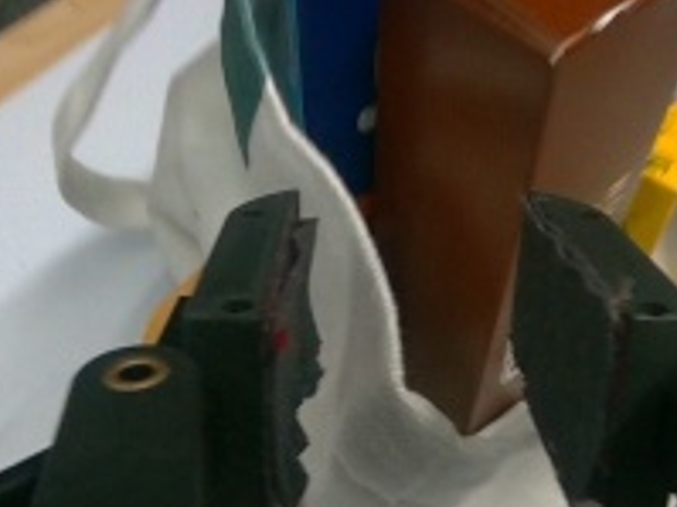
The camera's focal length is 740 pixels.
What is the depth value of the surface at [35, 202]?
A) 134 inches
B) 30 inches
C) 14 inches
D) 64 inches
C) 14 inches

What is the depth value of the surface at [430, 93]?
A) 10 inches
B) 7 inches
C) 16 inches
B) 7 inches

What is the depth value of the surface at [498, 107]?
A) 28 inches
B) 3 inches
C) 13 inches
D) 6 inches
D) 6 inches

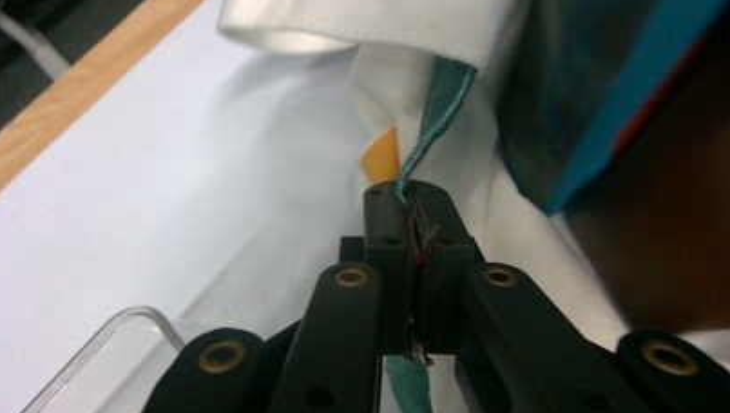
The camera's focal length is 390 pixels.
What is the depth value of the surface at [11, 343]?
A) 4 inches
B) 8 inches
B) 8 inches

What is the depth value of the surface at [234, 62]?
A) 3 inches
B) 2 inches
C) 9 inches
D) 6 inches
C) 9 inches

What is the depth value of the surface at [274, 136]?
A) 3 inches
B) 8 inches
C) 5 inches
B) 8 inches

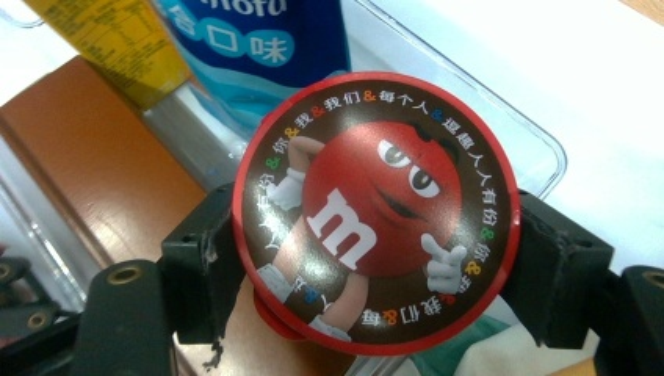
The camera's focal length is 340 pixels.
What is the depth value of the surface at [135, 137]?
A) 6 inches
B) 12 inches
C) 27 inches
A) 6 inches

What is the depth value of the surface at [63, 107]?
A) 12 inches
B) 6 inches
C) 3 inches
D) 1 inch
B) 6 inches

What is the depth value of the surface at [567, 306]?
3 inches

